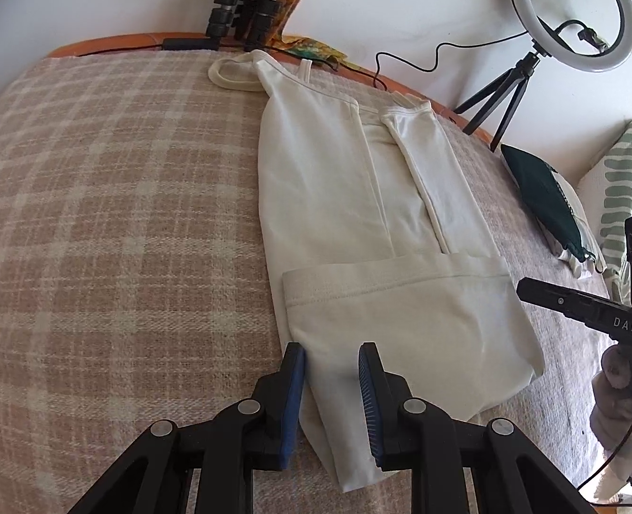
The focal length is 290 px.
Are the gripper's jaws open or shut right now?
The gripper is open, with a gap between its two fingers.
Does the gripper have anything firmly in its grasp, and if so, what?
Nothing firmly grasped
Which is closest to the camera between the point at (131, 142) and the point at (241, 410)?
point at (241, 410)
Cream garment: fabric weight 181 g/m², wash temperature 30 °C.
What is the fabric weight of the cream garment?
181 g/m²
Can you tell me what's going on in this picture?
A robot gripper reaches over a cream-coloured garment laid out on a plaid-covered surface, with a second robot arm at the right and a ring light on a tripod in the background.
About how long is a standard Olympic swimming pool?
An Olympic swimming pool is 50 metres long.
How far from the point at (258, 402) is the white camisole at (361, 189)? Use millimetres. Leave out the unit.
156
